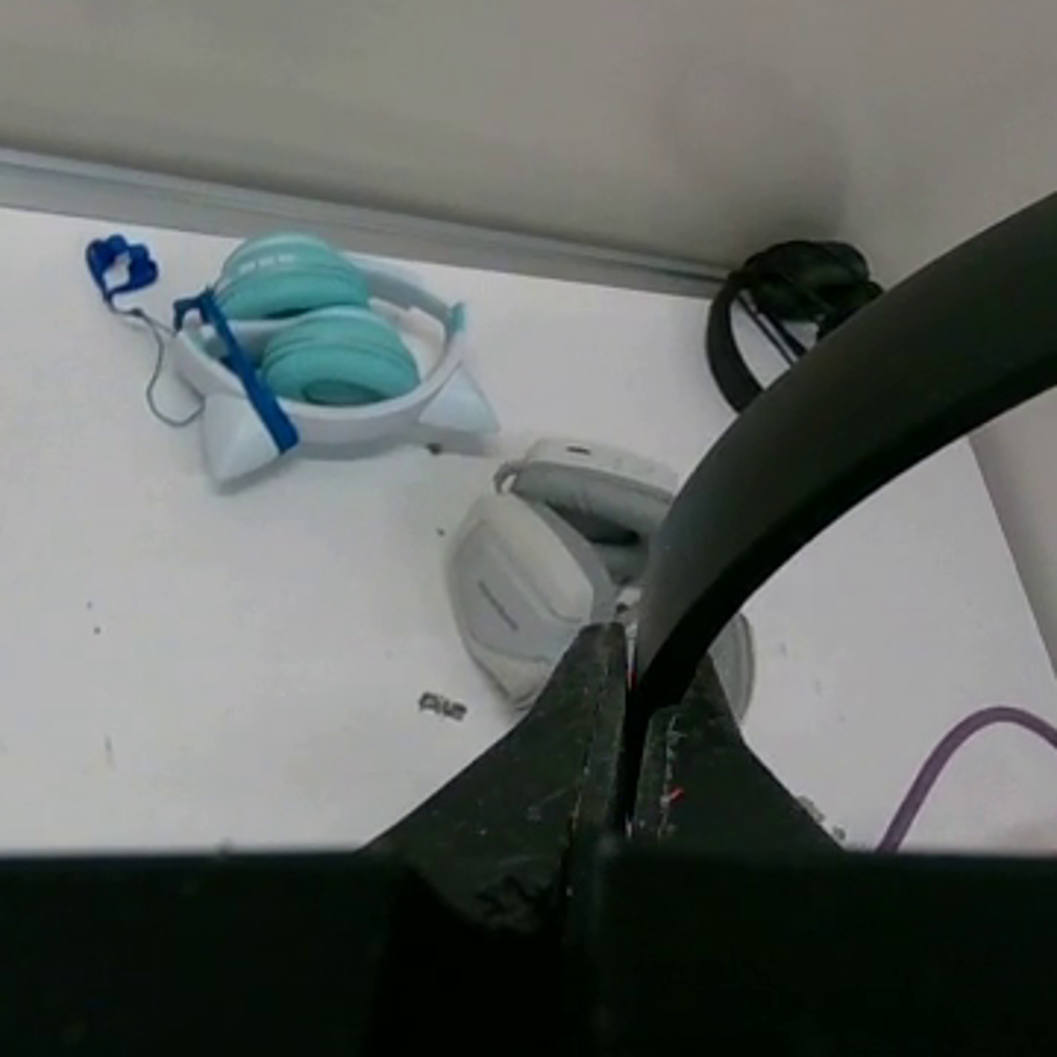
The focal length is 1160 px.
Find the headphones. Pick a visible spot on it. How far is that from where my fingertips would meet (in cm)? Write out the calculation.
Where the fingertips would meet: at (649, 659), depth: about 14.9 cm
Headphones: at (295, 359), depth: about 63.0 cm
Forward = object depth - fingertip depth = 63.0 - 14.9 = 48.1 cm
Right of the fingertips: about -21.3 cm
Down from the fingertips: about -11.0 cm
Distance = sqrt(forward^2 + right^2 + down^2) = sqrt(48.1^2 + (-21.3)^2 + (-11.0)^2) = 53.7 cm
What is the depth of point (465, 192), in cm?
79.9
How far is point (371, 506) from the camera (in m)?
0.689
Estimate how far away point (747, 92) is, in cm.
76.7
